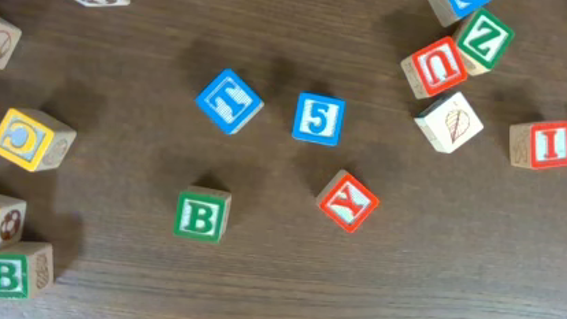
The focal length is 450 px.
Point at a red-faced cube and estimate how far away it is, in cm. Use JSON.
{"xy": [348, 201], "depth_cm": 29.8}
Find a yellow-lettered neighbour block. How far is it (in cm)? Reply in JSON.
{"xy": [32, 141], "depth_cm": 27.4}
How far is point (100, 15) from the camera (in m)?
0.295
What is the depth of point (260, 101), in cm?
28.4
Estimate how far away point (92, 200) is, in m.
0.311
